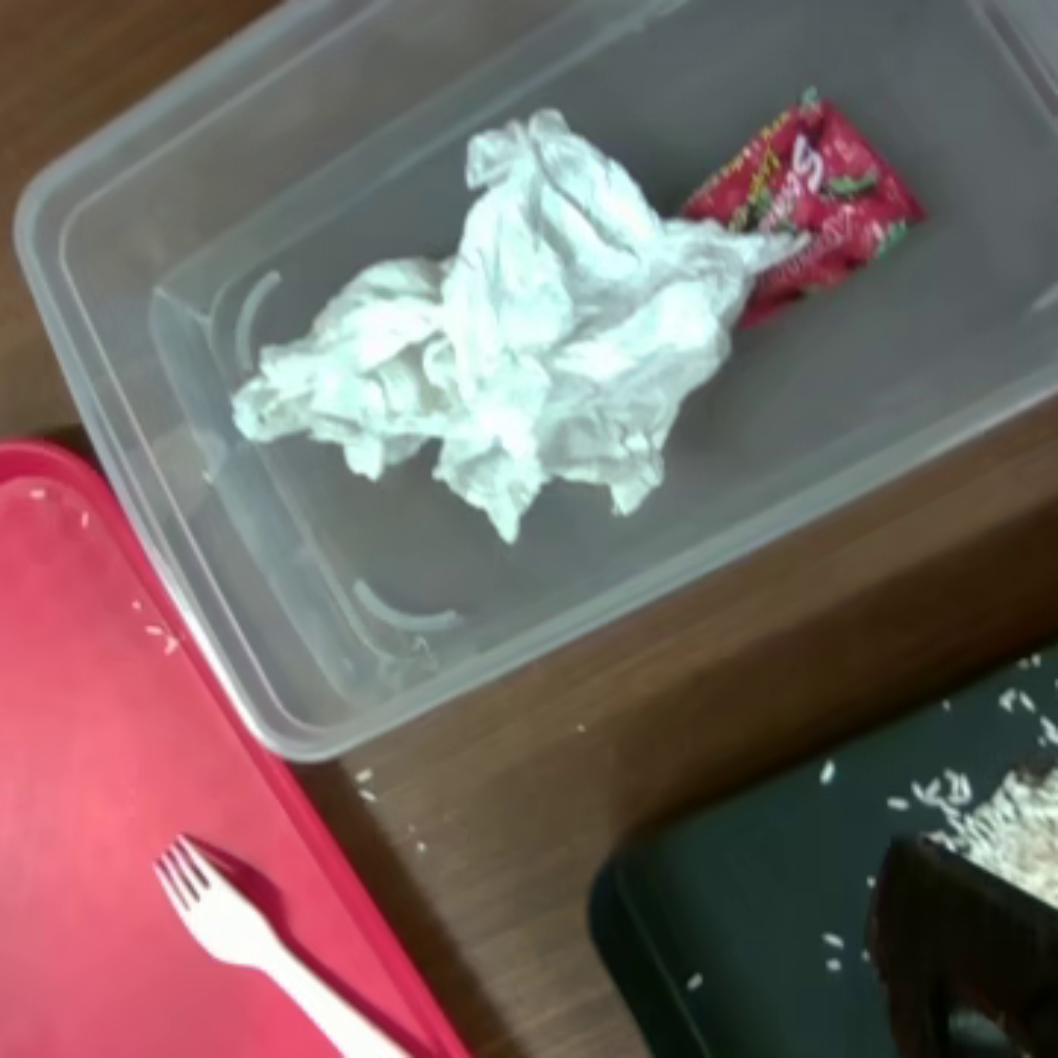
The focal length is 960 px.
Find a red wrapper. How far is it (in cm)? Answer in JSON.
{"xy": [809, 180], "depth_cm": 30.7}
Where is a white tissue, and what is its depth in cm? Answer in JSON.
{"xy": [521, 351], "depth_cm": 30.4}
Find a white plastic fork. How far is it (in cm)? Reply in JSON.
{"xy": [221, 915], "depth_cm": 35.6}
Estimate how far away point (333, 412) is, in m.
0.32
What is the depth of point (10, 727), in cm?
37.9
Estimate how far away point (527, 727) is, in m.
0.34
